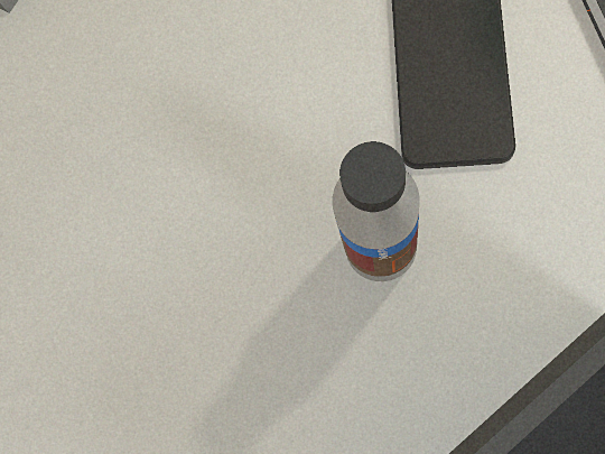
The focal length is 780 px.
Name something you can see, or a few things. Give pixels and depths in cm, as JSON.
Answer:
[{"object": "phone", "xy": [450, 65], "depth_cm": 50.3}, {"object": "bottle", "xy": [377, 211], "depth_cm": 36.3}]

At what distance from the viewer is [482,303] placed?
467 mm

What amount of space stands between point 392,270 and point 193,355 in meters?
0.13

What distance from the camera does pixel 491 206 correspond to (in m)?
0.48

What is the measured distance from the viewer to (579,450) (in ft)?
1.42

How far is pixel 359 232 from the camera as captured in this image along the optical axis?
38.6 centimetres

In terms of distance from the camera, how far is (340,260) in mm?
485

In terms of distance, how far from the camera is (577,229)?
1.547ft

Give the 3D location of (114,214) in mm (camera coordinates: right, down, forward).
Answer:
(-122, -8, 512)

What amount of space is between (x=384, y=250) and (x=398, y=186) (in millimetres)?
61

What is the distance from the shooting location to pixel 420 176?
493mm

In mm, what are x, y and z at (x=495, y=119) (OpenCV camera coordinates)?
(121, -67, 489)

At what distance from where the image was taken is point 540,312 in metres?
0.46
